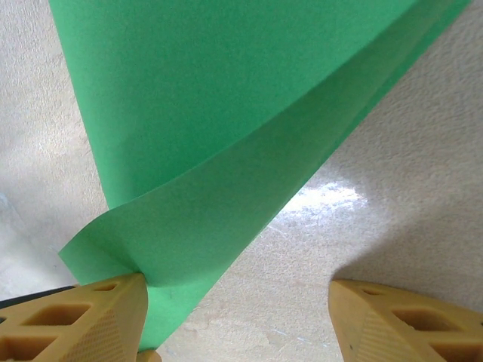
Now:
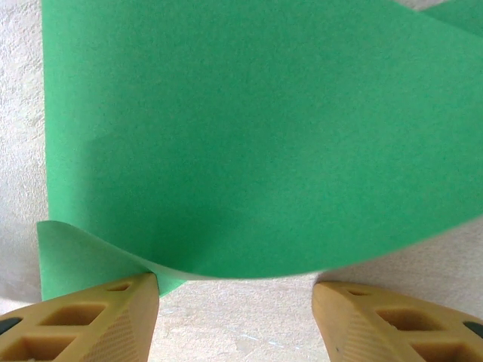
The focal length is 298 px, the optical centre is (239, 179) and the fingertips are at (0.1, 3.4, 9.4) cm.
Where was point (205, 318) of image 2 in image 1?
[237, 311]
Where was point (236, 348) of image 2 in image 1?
[268, 342]
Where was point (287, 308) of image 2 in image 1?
[308, 304]
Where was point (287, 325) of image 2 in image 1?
[311, 321]
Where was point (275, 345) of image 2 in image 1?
[303, 341]
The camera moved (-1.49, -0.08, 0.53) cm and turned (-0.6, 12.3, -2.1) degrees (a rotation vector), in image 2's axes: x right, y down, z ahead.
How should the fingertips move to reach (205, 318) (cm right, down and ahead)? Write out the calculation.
Same point in image 1: (237, 311)
Lens distortion: small
Without the rotation = (237, 311) rotated by (0.6, -12.3, 2.1) degrees = (167, 309)
Disparity in x = 167 - 205 = -38 px
Pixels from centre = 167 - 239 = -72 px
Depth = (focal length * move right - pixels from centre * move ahead) / disparity = (298 * (-1.49) - (-72) * 0.53) / (-38) = (-444.02 - (-38.16)) / (-38) = -405.86 / (-38) = 10.7 cm
Right of the camera = (x - centre x) * depth / focal length = (205 - 239) * 10.7 / 298 = -1.2 cm
Down from the camera = (y - centre y) * depth / focal length = (318 - 179) * 10.7 / 298 = 5.0 cm
Offset = (right, down, depth) - fingertips = (-1.2, 5.0, 10.7) - (0.1, 3.4, 9.4) = (-1.3, 1.6, 1.3) cm
Is that point where the fingertips would close? no
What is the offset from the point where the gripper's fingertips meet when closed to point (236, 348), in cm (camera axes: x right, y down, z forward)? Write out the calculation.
Same point in image 1: (268, 342)
Lens distortion: small
Without the rotation = (268, 342) rotated by (0.6, -12.3, 2.1) degrees = (198, 338)
Disparity in x = 198 - 236 = -38 px
Pixels from centre = 198 - 239 = -41 px
Depth = (focal length * move right - pixels from centre * move ahead) / disparity = (298 * (-1.49) - (-41) * 0.53) / (-38) = (-444.02 - (-21.73)) / (-38) = -422.29 / (-38) = 11.1 cm
Right of the camera = (x - centre x) * depth / focal length = (236 - 239) * 11.1 / 298 = -0.1 cm
Down from the camera = (y - centre y) * depth / focal length = (348 - 179) * 11.1 / 298 = 6.3 cm
Offset = (right, down, depth) - fingertips = (-0.1, 6.3, 11.1) - (0.1, 3.4, 9.4) = (-0.2, 2.9, 1.7) cm
Is that point where the fingertips would close? no
